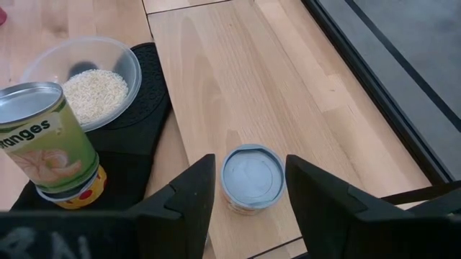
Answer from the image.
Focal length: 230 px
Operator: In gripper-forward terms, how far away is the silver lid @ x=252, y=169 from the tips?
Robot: 10.7cm
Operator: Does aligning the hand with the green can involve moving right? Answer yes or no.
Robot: No
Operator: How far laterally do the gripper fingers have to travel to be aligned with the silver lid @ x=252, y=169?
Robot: Right: 1.2cm
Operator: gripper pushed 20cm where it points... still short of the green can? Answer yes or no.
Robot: No
